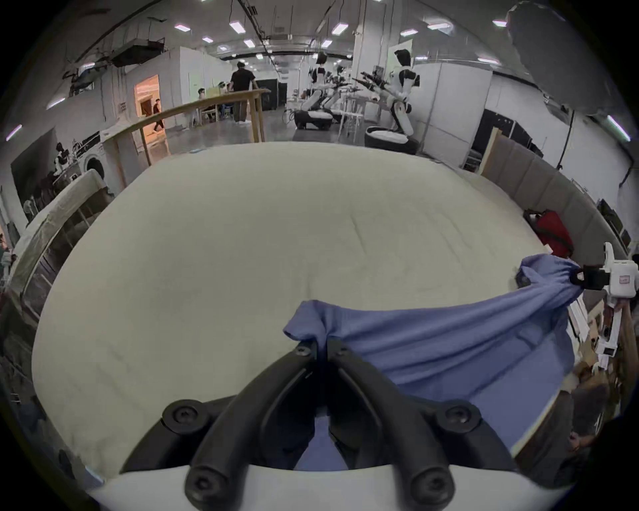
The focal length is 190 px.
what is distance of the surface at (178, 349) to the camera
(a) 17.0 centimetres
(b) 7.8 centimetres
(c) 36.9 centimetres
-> a
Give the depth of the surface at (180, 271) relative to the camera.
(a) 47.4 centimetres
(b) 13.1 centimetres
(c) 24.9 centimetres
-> c
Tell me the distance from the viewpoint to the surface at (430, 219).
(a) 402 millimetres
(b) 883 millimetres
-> a
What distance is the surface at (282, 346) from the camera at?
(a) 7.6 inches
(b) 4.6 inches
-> a
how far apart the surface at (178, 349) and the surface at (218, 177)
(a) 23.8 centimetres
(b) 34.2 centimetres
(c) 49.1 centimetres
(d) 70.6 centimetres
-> c
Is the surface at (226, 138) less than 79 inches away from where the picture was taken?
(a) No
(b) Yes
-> a
